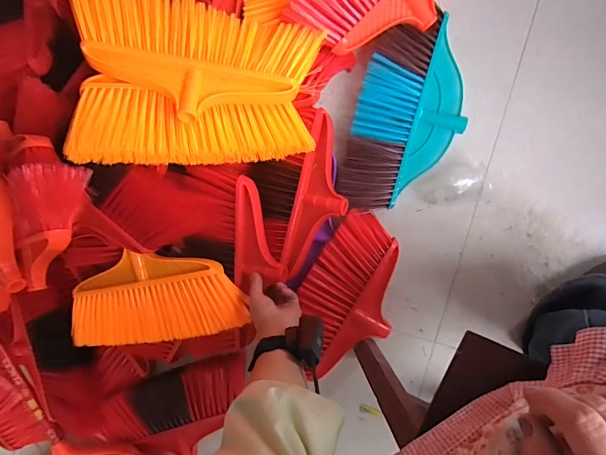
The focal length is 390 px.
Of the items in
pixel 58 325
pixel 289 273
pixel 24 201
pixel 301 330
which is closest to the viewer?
pixel 301 330

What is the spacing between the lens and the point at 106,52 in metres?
0.580

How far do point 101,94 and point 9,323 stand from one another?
1.776ft

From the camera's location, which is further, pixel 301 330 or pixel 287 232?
pixel 287 232

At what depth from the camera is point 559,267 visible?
69.8 cm

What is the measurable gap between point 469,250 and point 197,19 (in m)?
0.602

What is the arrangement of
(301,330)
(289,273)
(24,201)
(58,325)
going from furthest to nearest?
(58,325) > (289,273) > (24,201) > (301,330)

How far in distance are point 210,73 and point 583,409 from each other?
60.1cm

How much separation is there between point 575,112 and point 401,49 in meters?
0.340

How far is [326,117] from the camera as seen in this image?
0.688 meters

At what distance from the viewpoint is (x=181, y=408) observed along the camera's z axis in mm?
809

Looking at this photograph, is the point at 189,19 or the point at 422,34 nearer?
the point at 189,19

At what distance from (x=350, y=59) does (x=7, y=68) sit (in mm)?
673

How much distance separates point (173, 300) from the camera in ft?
2.222

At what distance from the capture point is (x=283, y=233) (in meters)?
0.697

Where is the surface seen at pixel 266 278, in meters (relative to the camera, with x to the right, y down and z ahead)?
(-0.062, 0.089, 0.660)

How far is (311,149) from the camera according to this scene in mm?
665

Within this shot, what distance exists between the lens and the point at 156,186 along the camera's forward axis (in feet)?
2.037

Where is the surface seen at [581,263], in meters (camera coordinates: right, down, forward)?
(0.503, 0.066, 0.692)

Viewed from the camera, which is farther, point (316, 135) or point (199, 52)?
point (316, 135)

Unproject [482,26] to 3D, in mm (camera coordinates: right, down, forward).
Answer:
(331, -367, 736)

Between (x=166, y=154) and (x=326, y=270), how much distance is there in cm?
33.1

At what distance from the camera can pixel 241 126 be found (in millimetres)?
632
